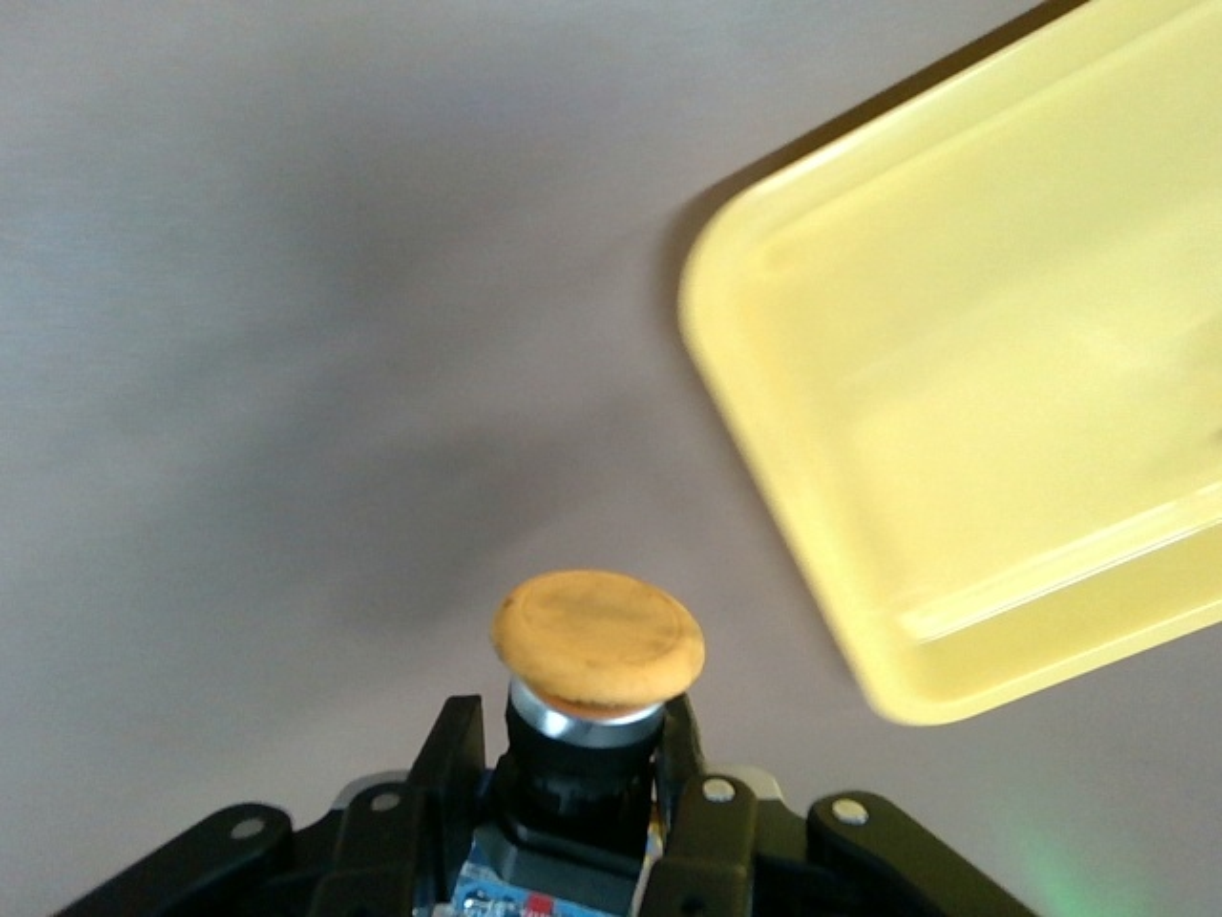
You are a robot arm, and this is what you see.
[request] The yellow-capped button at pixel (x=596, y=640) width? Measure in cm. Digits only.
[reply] 3.8
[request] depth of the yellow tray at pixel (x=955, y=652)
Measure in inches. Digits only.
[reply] 13.3
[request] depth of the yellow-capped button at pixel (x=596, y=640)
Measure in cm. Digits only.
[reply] 12.9
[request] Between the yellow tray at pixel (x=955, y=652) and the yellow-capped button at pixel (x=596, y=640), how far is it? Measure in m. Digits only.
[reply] 0.270
